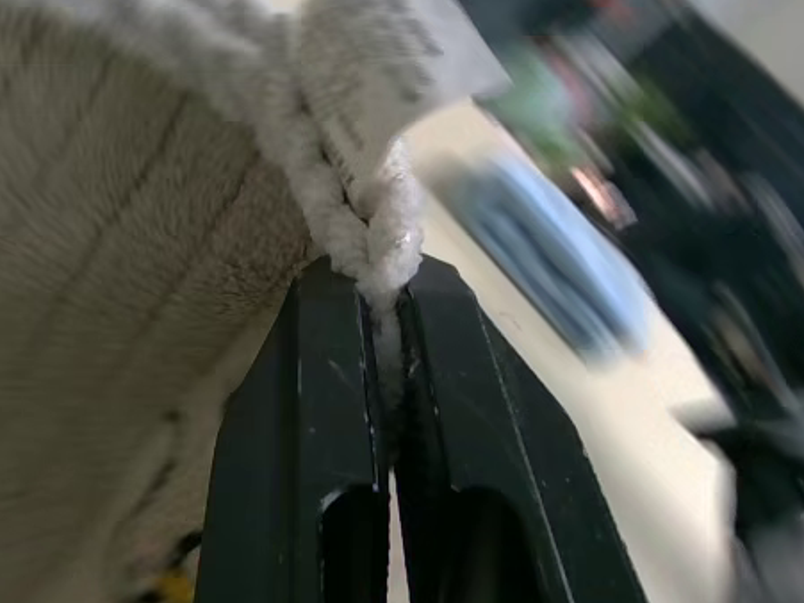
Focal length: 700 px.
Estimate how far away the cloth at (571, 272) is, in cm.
46.8
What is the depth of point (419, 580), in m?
0.064
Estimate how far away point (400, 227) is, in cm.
7.9
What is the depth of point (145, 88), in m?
0.098
